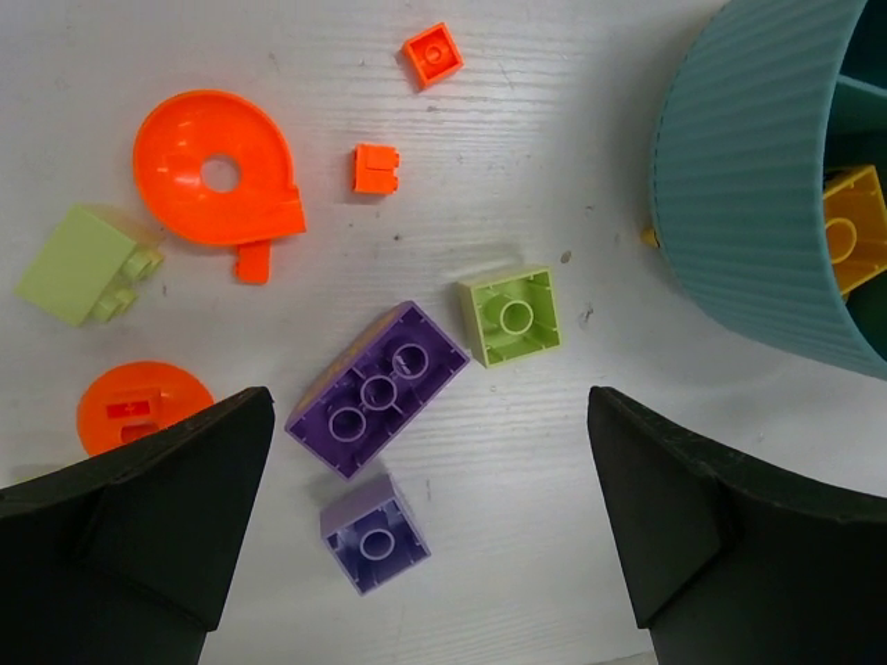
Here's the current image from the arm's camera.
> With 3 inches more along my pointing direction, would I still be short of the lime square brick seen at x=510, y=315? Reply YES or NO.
NO
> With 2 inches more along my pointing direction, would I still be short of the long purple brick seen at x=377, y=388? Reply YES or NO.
NO
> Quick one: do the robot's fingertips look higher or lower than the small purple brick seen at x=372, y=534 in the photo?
higher
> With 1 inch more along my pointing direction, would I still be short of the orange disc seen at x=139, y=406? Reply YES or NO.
NO
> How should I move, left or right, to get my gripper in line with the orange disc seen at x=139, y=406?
left
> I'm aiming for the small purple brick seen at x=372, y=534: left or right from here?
left
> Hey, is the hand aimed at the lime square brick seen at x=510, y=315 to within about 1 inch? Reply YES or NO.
NO
